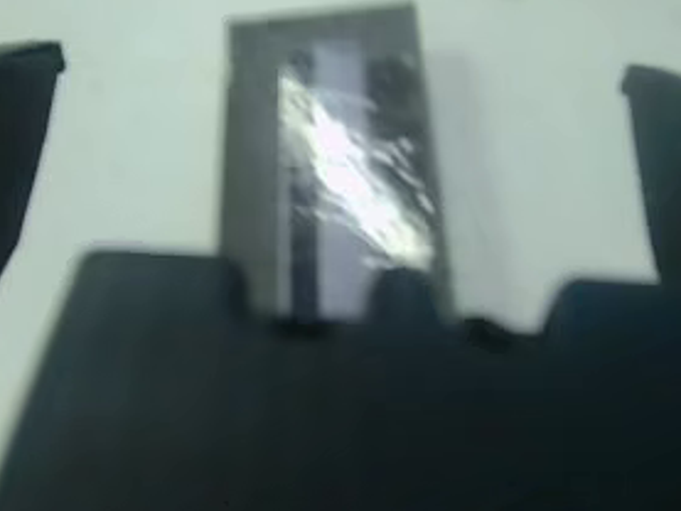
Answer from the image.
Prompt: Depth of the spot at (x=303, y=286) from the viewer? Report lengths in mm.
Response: Its depth is about 158 millimeters.

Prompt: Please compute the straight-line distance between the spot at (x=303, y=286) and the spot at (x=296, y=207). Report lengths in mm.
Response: approx 19 millimeters

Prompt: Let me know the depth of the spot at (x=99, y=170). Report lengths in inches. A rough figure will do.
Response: Roughly 8 inches.

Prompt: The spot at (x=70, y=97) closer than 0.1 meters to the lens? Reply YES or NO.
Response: NO

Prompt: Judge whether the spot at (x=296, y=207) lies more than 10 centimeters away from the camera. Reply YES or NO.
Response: YES

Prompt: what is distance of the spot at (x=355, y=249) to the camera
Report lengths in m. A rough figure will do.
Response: Depth: 0.16 meters.

